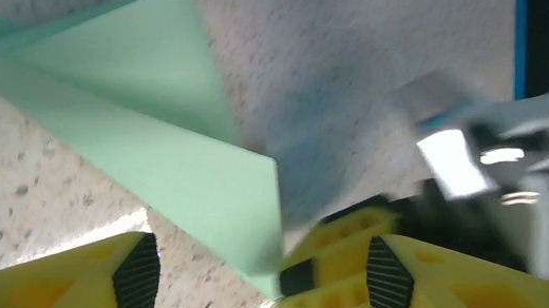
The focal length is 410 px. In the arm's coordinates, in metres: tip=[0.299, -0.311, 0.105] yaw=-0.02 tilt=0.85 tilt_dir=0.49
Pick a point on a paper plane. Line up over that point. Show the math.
Paper plane: pixel (152, 134)
Spot straight below the gripper: (95, 173)
Offset right in the image ≈ 0.025 m
Offset up in the image ≈ 0.012 m
Image right, in the arm's axes = (cos(yaw), sin(yaw)) = (cos(-0.02), sin(-0.02)) = (1.000, -0.020)
Image up, in the arm's axes = (-sin(yaw), cos(yaw)) = (0.020, 1.000)
Move = offset right × image right + offset up × image up = 0.025 × (1.000, -0.020) + 0.012 × (0.020, 1.000) = (0.025, 0.011) m
Goal = tip + move = (0.299, -0.311) + (0.025, 0.011) = (0.324, -0.300) m
Distance to move = √(0.025² + 0.011²) = 0.027 m
Lined up before moving (within 0.02 m)? 0.027 ≥ 0.02, so no
